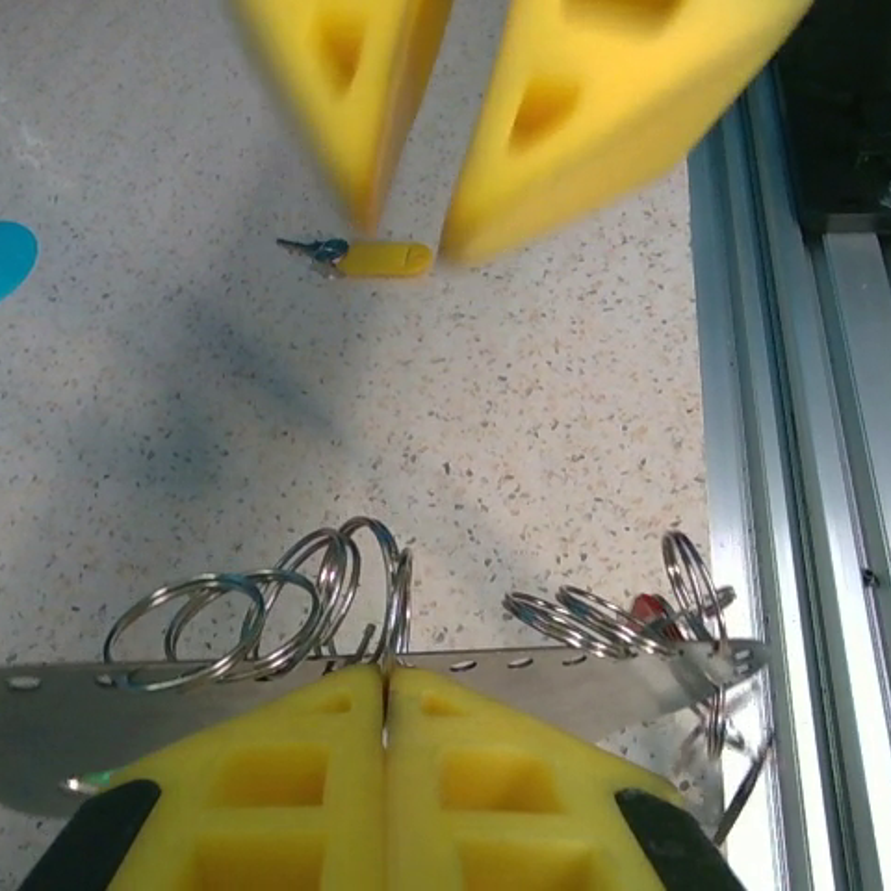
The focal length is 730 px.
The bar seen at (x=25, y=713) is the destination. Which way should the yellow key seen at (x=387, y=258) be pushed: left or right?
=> left
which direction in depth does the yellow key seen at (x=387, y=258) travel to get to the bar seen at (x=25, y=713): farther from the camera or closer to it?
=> closer
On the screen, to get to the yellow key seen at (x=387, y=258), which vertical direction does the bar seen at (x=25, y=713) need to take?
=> up
